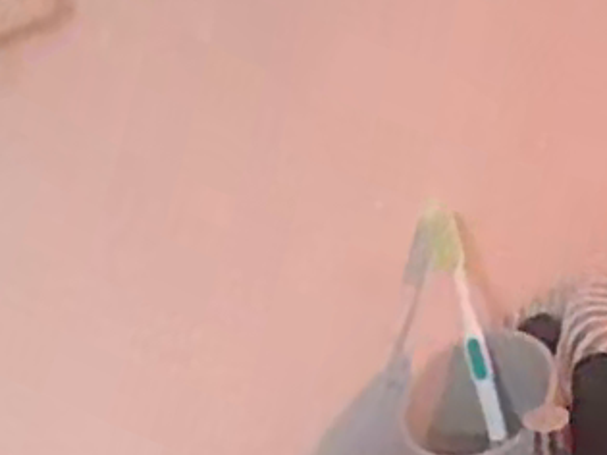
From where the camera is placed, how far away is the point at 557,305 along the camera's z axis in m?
0.793

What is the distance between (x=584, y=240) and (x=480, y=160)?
0.105m

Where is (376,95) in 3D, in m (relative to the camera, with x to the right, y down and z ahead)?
(0.054, -0.096, 0.892)

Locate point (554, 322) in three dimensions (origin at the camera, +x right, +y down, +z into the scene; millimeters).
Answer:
(164, 62, 779)

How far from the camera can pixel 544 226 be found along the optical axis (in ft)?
3.144

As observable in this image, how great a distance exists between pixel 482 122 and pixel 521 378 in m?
0.290

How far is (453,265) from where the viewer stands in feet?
2.222

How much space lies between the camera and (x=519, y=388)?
0.669m

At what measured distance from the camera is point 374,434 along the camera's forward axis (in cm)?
70.7

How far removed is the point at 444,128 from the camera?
0.932 meters

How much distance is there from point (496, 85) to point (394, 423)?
0.285 m

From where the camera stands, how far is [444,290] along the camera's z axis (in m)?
0.676

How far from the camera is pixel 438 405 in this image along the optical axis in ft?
2.274

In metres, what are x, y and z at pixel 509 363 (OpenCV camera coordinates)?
(0.115, 0.076, 0.666)

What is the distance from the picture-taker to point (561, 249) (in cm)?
97.3
